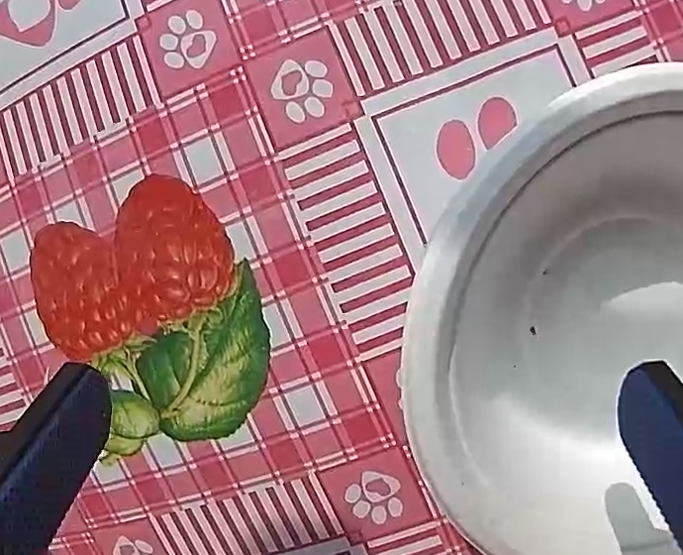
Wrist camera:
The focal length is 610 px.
Calculate the distance from the spot at (681, 499) to the spot at (440, 363). Measure in inches. Tell me briefly. Roughly 2.4 inches in a straight line.
Where along the depth axis is the spot at (87, 100), counting from the camera? Measure in inches. Answer in a sentence. I'd say 7.2 inches.
i need the depth for the spot at (217, 98)
Measure in inches. Answer in a sentence. It's roughly 7.0 inches from the lens.
Of the two, the spot at (133, 64) and the spot at (681, 499), which one is farther back? Answer in a sentence. That would be the spot at (133, 64).
